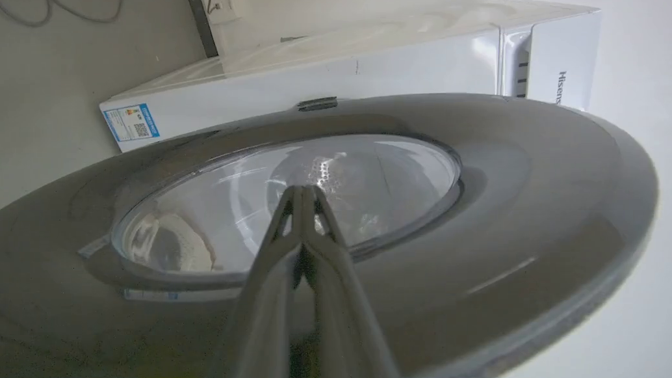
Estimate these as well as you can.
I'd like to know which is nearer the camera: the spot at 207,82 or the spot at 268,4. -> The spot at 207,82 is the nearer one.
Depth to the spot at 102,84, please. -> Close to 595mm.
Would the spot at 190,108 be farther from the viewpoint than the spot at 416,53? -> Yes
Roughly how far is the spot at 207,82 from the spot at 207,27 in the actual scene? -> approx 554mm
